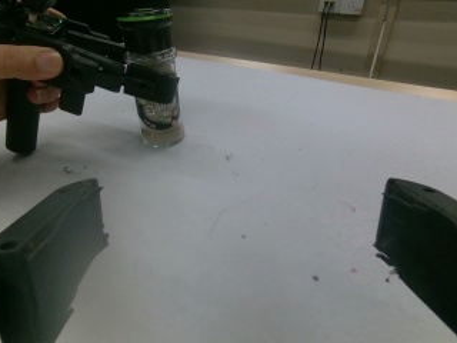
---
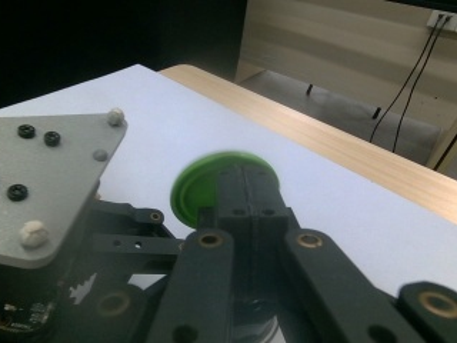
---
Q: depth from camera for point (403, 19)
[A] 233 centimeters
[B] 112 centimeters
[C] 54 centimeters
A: B
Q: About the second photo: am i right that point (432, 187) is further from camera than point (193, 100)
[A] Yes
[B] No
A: B
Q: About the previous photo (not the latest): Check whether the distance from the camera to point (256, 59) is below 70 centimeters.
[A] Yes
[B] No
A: B
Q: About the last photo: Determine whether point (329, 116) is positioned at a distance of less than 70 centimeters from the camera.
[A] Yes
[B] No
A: B
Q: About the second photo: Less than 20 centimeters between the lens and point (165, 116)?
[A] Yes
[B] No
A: B
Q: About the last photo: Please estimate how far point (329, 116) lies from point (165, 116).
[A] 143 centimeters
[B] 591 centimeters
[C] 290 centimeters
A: A
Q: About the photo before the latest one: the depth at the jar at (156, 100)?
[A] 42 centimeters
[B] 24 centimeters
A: B
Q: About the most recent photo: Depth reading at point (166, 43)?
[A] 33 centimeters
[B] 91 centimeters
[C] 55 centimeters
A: B
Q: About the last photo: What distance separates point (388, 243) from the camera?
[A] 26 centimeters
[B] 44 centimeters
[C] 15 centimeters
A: A
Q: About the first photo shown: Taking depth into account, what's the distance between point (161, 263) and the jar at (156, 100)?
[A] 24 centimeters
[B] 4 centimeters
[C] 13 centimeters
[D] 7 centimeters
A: C
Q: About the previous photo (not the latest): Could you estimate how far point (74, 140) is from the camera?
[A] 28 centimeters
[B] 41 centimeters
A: A
